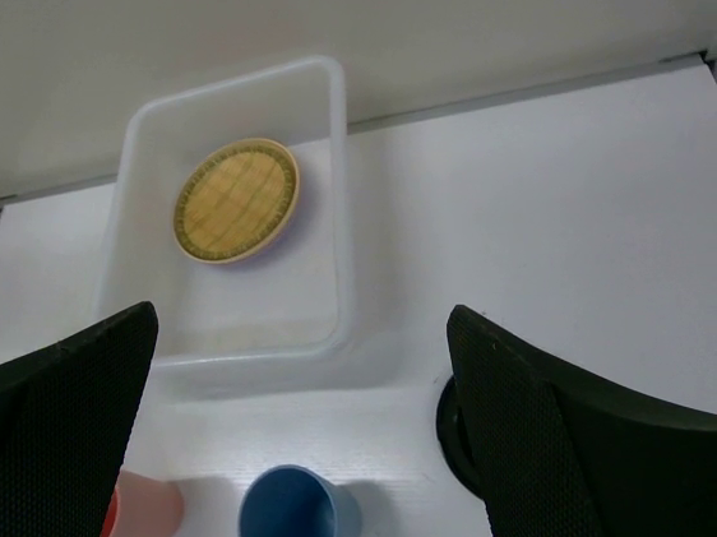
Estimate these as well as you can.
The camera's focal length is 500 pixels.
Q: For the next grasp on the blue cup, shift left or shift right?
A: Left, no doubt.
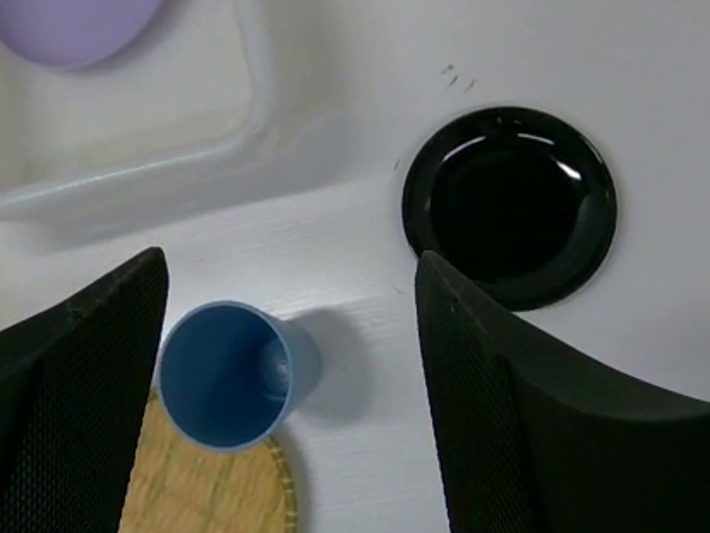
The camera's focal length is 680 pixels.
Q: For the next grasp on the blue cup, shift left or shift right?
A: Left, no doubt.
